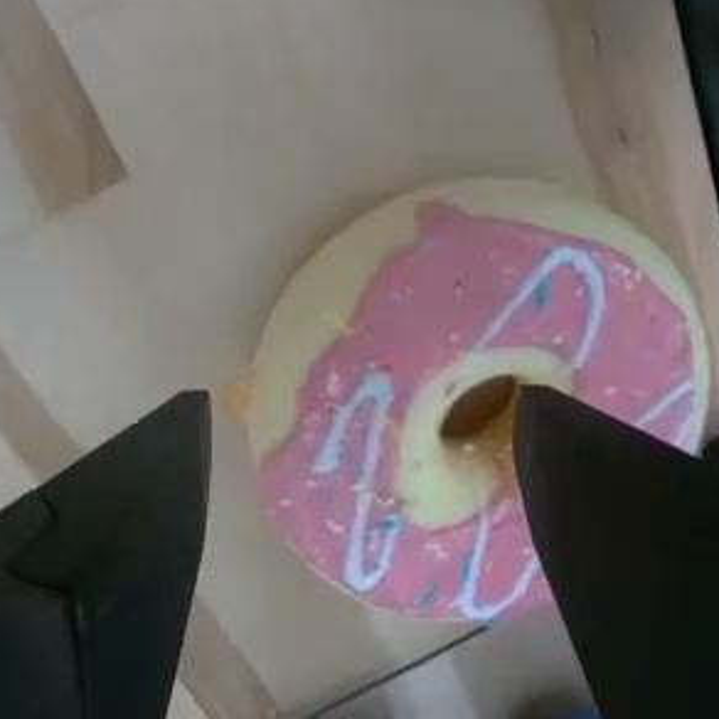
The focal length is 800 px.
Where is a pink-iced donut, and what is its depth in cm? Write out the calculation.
Position in the image: (488, 284)
Edge pixels: (304, 558), (628, 228)
Size in the image = sqrt((628 - 304)^2 + (558 - 228)^2) = 462 px
Actual size ≈ 7.5 cm
Depth = focal length * actual size / size in the image = 800 * 7.5 / 462 = 13.0 cm
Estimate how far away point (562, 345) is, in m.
0.126
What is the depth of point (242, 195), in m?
0.138
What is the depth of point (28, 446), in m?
0.148
